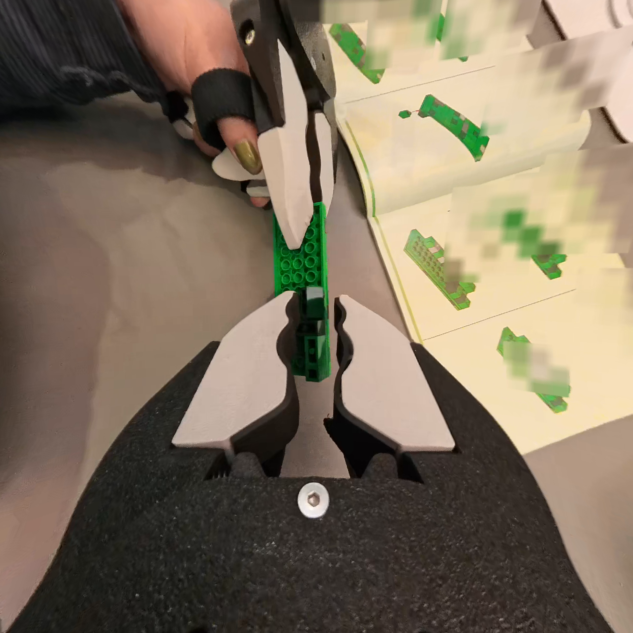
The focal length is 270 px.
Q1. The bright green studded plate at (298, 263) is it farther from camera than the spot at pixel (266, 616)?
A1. Yes

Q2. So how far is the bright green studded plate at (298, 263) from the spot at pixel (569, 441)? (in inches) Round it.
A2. About 9 inches

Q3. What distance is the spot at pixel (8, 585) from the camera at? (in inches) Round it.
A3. About 7 inches

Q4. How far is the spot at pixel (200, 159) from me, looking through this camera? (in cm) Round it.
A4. About 21 centimeters

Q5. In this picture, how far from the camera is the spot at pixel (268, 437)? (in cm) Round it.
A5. About 7 centimeters

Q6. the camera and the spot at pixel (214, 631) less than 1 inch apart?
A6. No

